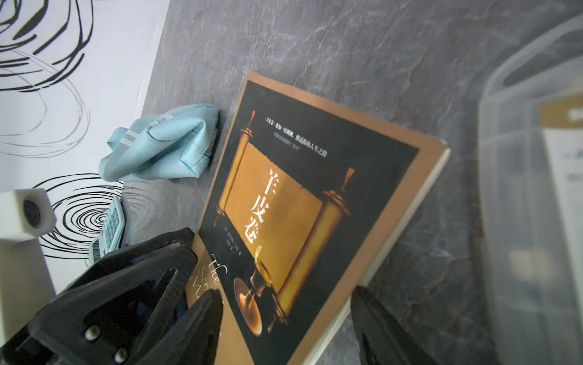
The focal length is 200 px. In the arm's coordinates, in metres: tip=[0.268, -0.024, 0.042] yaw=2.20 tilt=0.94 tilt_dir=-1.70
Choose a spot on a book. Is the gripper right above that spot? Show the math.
Book: pixel (325, 176)
Where the gripper would land: (302, 288)
Error right in the image ≈ 0.014 m
Error up in the image ≈ 0.053 m
Image right, in the arm's axes = (cos(yaw), sin(yaw)) = (cos(2.20), sin(2.20)) = (-0.589, 0.808)
Image up, in the arm's axes = (-sin(yaw), cos(yaw)) = (-0.808, -0.589)
Move = error right × image right + error up × image up = 0.014 × (-0.589, 0.808) + 0.053 × (-0.808, -0.589) = (-0.051, -0.020) m
Goal = tip + move = (0.268, -0.024) + (-0.051, -0.020) = (0.217, -0.044) m
Distance to move = √((-0.051)² + (-0.020)²) = 0.055 m
Lined up (within 0.02 m)? 0.055 ≥ 0.02, so no
